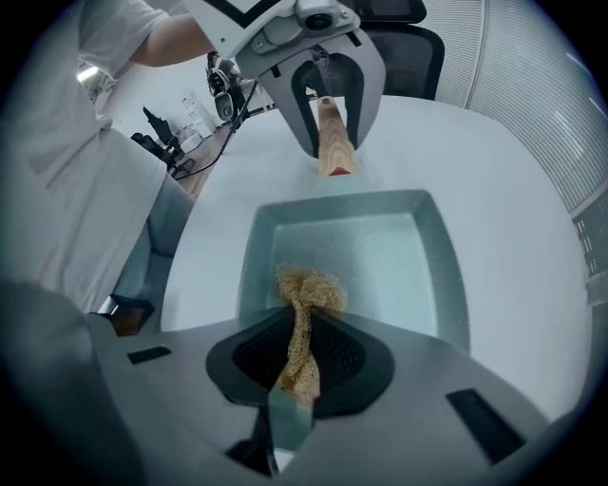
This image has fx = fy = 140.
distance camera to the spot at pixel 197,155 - 82.1 in
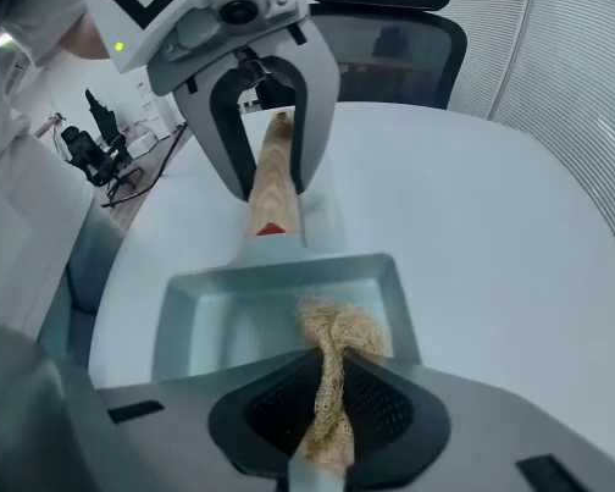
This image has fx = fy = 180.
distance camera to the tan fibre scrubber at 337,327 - 4.4 in
